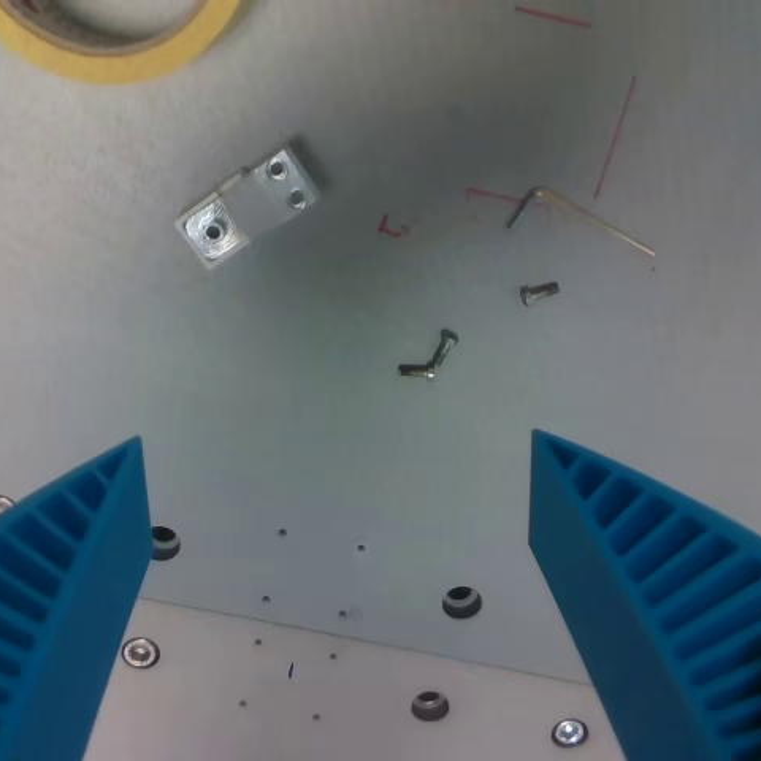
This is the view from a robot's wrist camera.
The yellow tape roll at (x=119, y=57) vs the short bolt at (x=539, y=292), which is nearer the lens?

The yellow tape roll, I think.

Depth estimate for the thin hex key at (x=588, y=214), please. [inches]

14.7in, roughly.

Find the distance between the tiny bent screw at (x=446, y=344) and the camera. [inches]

Somewhere near 15.4in.

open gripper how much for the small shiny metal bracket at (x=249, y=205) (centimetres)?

Probably around 2.3cm.

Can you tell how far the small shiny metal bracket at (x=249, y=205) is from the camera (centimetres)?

It's about 34.6cm away.

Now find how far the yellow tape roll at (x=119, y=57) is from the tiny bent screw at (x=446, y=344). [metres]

About 0.166m, straight-line.

